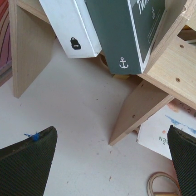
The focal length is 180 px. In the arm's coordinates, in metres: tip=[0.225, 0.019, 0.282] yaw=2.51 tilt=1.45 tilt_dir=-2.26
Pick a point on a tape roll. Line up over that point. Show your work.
Tape roll: at (166, 190)
Where the gripper would land: (57, 183)
Offset right in the image ≈ 0.271 m
Offset up in the image ≈ 0.000 m
Image right, in the arm's axes = (cos(yaw), sin(yaw)) = (cos(2.51), sin(2.51)) = (-0.807, 0.590)
Image up, in the arm's axes = (-sin(yaw), cos(yaw)) = (-0.590, -0.807)
Move = offset right × image right + offset up × image up = 0.271 × (-0.807, 0.590) + 0.000 × (-0.590, -0.807) = (-0.219, 0.160) m
Target = tip + move = (0.225, 0.019) + (-0.219, 0.160) = (0.006, 0.179) m
Distance to move = √((-0.219)² + 0.160²) = 0.271 m
Already lined up (within 0.02 m)? 0.271 ≥ 0.02, so no
